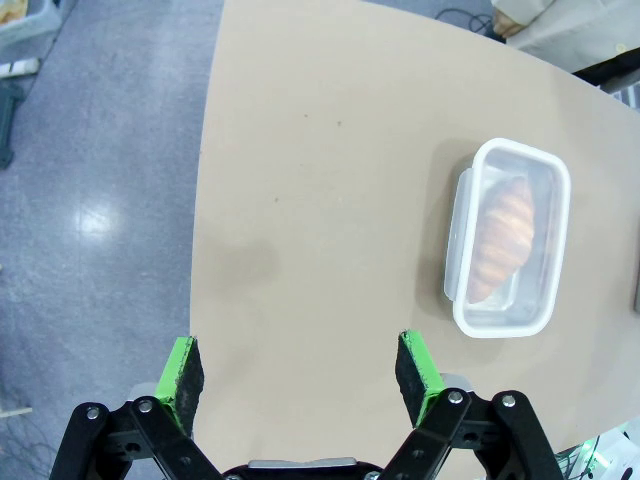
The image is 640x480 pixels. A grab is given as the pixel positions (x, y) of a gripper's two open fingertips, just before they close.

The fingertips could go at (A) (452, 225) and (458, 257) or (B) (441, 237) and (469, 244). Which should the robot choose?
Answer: B

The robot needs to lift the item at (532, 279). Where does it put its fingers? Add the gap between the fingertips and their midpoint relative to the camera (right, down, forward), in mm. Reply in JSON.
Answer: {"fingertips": [[438, 224], [476, 231]], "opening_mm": 48, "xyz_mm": [145, -18, 362]}

